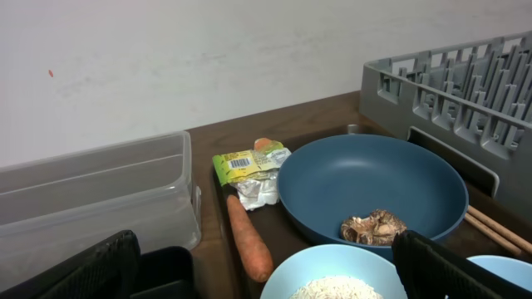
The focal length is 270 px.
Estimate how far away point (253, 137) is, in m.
0.54
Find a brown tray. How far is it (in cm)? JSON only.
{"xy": [468, 243], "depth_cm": 27.3}
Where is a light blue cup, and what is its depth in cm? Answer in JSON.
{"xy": [333, 260], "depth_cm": 23.5}
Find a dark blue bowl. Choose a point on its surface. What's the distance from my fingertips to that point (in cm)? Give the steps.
Where the fingertips would meet: pixel (265, 245), depth ≈ 9.5 cm
Dark blue bowl: pixel (352, 174), depth ≈ 38.2 cm
Forward = object depth - fingertip depth = 38.2 - 9.5 = 28.7 cm
Right of the fingertips ≈ 12.0 cm
Down from the fingertips ≈ 0.2 cm
Distance = √(forward² + right² + down²) = √(28.7² + 12.0² + 0.2²) = 31.1 cm
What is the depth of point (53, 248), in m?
0.26
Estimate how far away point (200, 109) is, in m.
0.60
